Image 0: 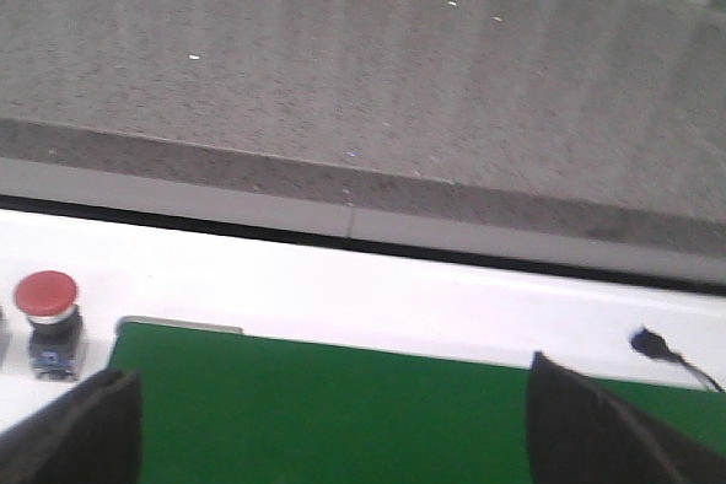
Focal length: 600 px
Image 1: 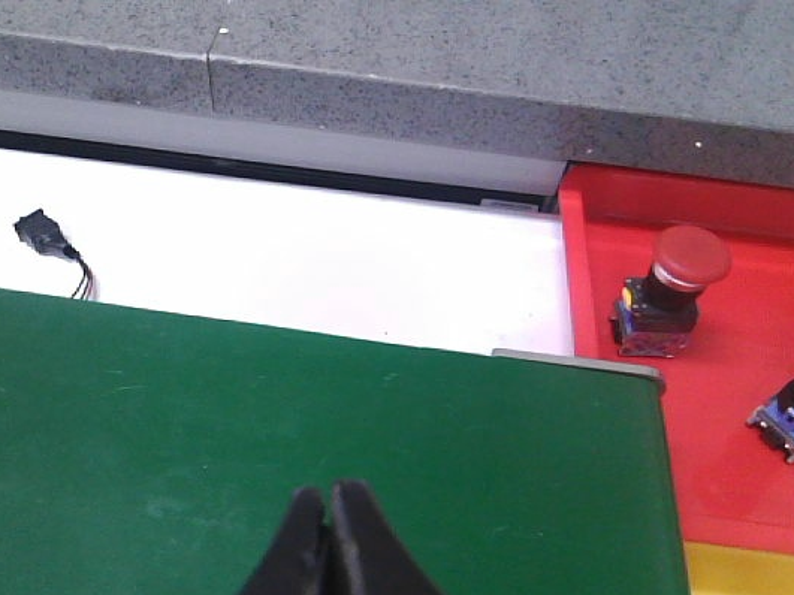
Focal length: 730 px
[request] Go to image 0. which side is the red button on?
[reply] left
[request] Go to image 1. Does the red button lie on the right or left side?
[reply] right
